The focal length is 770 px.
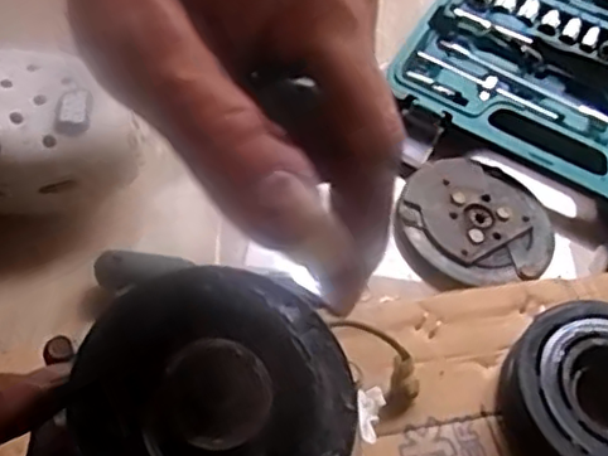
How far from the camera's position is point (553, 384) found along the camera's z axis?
0.41 meters

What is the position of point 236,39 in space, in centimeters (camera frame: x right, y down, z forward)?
(-1.7, -4.6, 18.5)

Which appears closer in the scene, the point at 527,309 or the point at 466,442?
the point at 466,442

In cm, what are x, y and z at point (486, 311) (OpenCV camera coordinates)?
(10.7, 4.9, 47.3)

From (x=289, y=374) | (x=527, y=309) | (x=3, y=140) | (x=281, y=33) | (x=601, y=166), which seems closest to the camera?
(x=281, y=33)

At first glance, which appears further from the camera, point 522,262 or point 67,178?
point 522,262

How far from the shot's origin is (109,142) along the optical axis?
0.44 m

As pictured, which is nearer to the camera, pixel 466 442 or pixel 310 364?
pixel 310 364

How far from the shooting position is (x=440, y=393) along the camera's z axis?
44.1 centimetres

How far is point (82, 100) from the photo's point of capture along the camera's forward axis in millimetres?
435

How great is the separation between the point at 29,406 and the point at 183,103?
12.3cm

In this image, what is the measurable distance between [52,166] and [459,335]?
25.3 cm

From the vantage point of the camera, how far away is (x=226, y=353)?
24.2cm

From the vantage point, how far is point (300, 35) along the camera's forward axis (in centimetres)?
18.2

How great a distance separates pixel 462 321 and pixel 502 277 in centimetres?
4.6

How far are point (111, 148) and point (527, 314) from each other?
0.878ft

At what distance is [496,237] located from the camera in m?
0.51

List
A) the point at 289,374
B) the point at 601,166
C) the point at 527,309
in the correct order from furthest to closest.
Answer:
the point at 601,166
the point at 527,309
the point at 289,374

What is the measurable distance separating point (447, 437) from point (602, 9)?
406 mm

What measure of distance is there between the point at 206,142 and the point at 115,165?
0.28m

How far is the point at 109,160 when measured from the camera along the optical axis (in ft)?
1.46

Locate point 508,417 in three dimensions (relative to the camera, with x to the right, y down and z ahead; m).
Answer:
(0.110, 0.101, 0.438)

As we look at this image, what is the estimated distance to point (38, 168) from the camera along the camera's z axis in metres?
0.42
